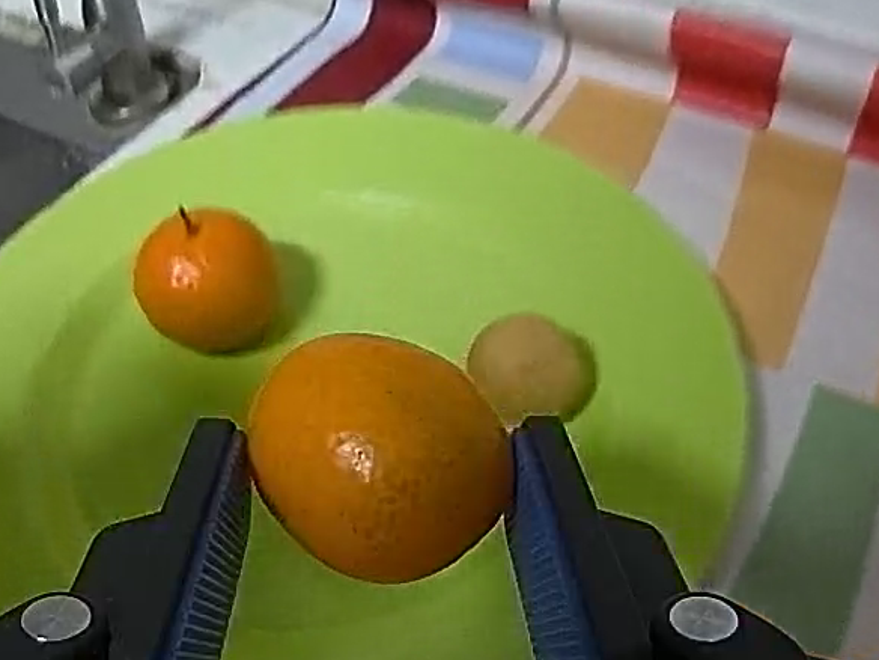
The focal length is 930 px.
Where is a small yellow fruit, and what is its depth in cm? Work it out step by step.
Position in the image: (526, 363)
Endpoints: (500, 320), (567, 418)
Apparent size = sqrt((567 - 500)**2 + (418 - 320)**2) = 119 px
Real size ~ 2.9 cm
Depth = focal length * real size / apparent size = 930 * 2.9 / 119 = 22.7 cm
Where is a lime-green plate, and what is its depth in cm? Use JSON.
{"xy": [417, 226], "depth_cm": 28.8}
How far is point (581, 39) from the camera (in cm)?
34.8
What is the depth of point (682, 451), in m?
0.205
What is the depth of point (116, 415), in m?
0.243
